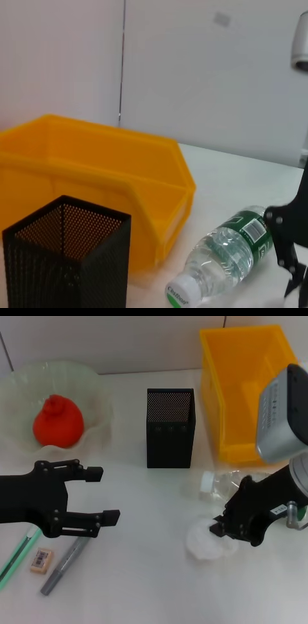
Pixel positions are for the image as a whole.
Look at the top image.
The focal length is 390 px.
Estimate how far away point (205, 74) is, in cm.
78.3
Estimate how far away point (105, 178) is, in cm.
37.5
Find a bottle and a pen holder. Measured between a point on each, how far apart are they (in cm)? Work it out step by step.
Bottle: pixel (224, 256), depth ≈ 39.4 cm
Pen holder: pixel (64, 256), depth ≈ 27.4 cm
Offset in the image plane ≈ 12.3 cm
Depth offset = 39.4 - 27.4 = 12.0 cm
Distance = √(offset in the image plane² + depth offset²) = √(12.3² + 12.0²) = 17.2 cm
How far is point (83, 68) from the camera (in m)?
0.667
